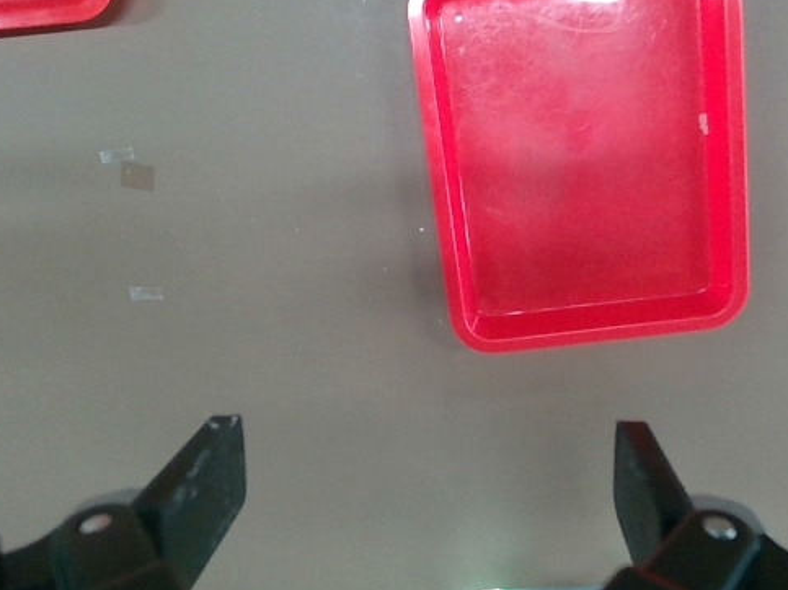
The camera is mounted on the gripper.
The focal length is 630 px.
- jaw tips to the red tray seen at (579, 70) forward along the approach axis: 15.3 inches
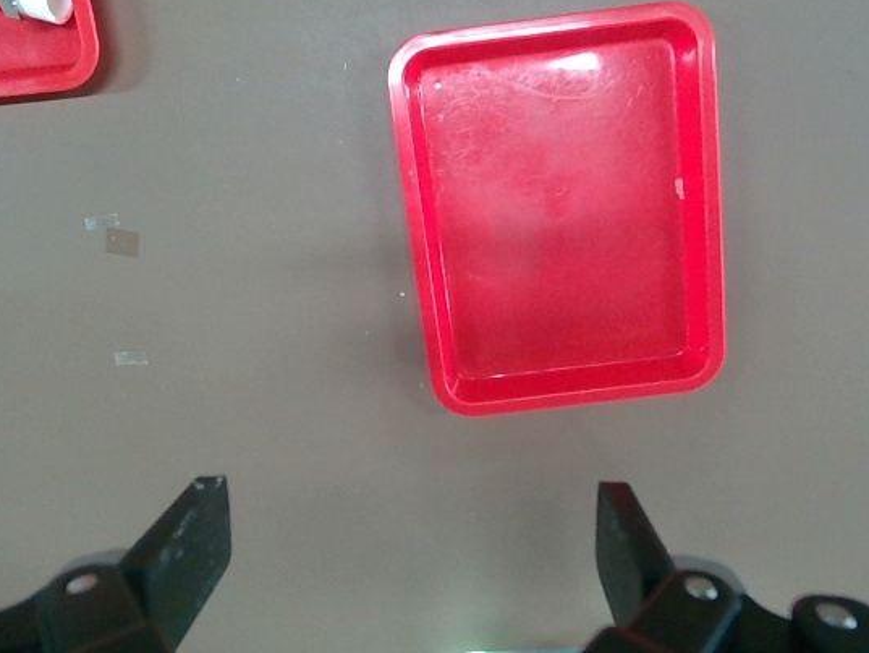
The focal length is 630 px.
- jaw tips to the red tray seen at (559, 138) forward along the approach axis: 15.5 inches
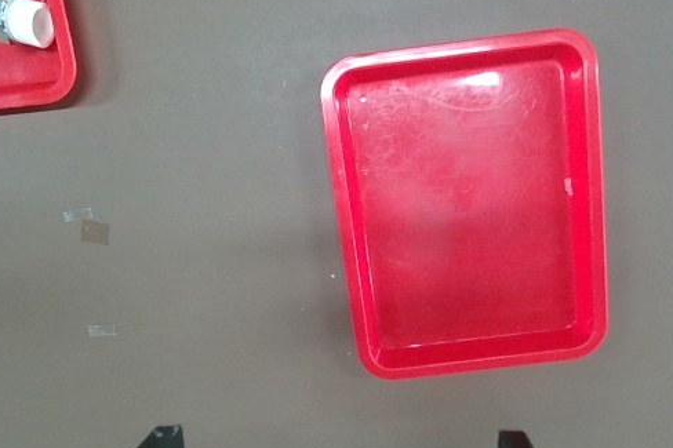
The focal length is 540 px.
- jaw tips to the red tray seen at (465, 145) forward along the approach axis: 15.5 inches
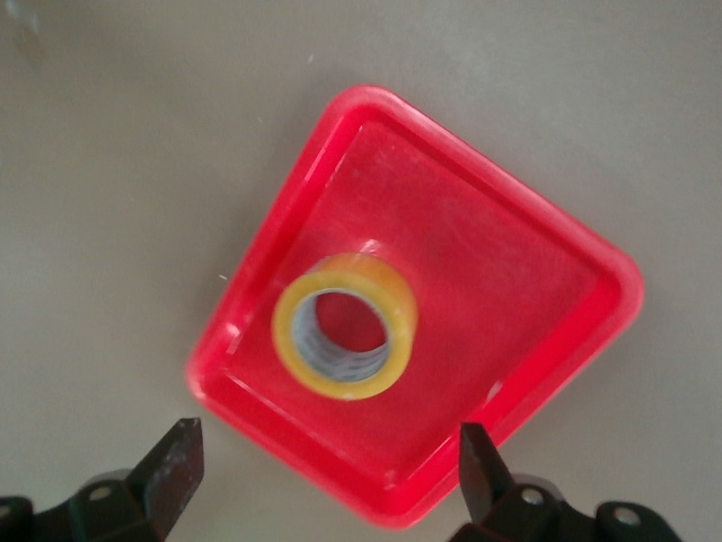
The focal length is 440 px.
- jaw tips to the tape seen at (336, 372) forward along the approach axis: 7.8 inches
